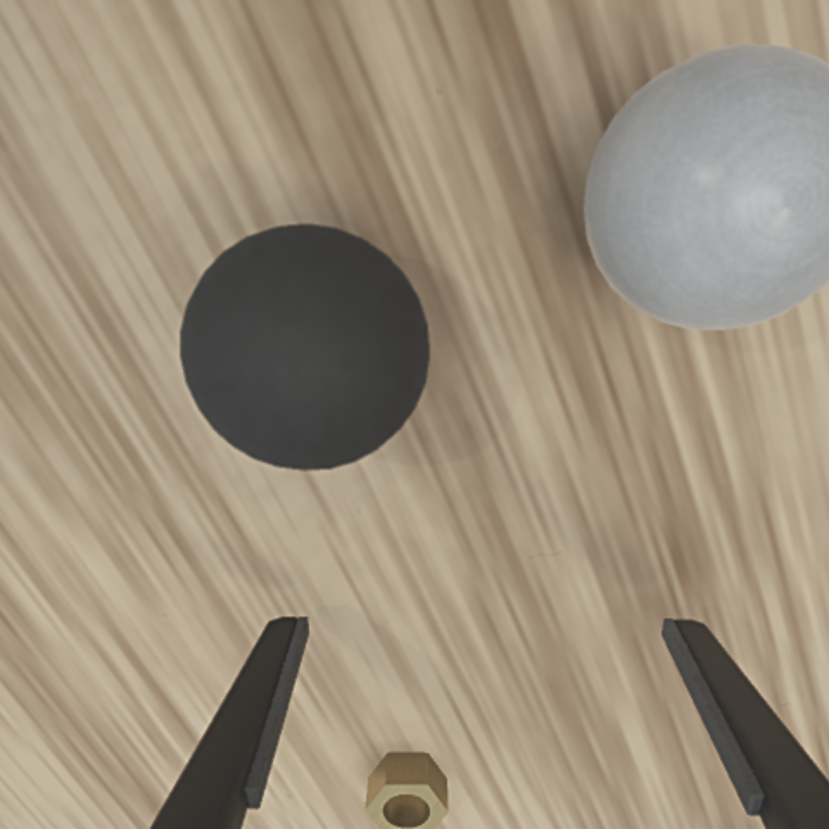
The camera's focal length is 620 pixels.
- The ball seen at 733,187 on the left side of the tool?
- no
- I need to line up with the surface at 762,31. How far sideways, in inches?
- right 2 inches
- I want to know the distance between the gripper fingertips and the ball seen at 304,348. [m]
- 0.08 meters
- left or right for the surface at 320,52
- left
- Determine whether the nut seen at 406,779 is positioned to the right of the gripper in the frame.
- no
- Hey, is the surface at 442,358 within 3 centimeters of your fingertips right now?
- no
